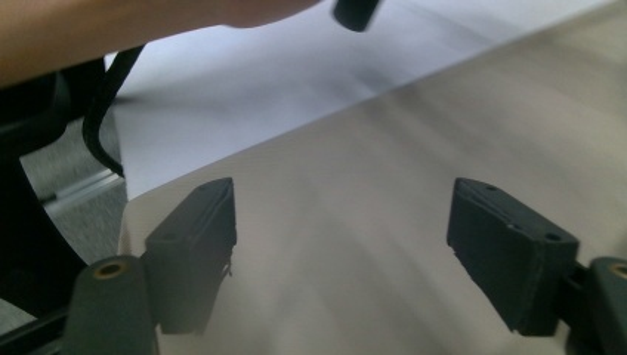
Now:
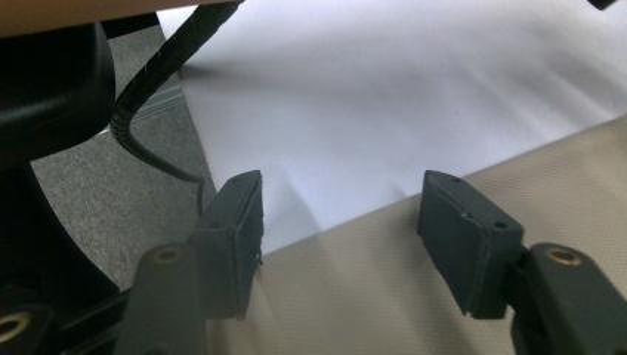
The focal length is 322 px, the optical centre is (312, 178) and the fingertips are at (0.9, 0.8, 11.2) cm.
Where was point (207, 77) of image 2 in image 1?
[134, 103]
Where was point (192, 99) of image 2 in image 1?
[119, 120]
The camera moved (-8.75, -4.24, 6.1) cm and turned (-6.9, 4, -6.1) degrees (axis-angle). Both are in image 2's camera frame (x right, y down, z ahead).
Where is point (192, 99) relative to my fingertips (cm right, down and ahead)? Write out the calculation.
In image 1: (119, 120)
Lens distortion: small
With the camera's turn undone = (119, 120) rotated by (6.9, -4, 6.1) degrees = (90, 52)
Disparity in x = 90 − 192 = -102 px
Pixels from centre = 90 − 312 = -222 px
Depth = (focal length × move right − pixels from centre × move ahead) / disparity = (322 × (-8.75) − (-222) × 6.1) / (-102) = (-2817.5 − (-1354.2)) / (-102) = -1463.3 / (-102) = 14.3 cm
Right of the camera = (x − centre x) × depth / focal length = (192 − 312) × 14.3 / 322 = -5.3 cm
Down from the camera = (y − centre y) × depth / focal length = (99 − 178) × 14.3 / 322 = -3.5 cm
From the fingertips = (right, down, depth) − fingertips = (-5.3, -3.5, 14.3) − (0.9, 0.8, 11.2) = (-6.2, -4.3, 3.1) cm
Between the fingers? no
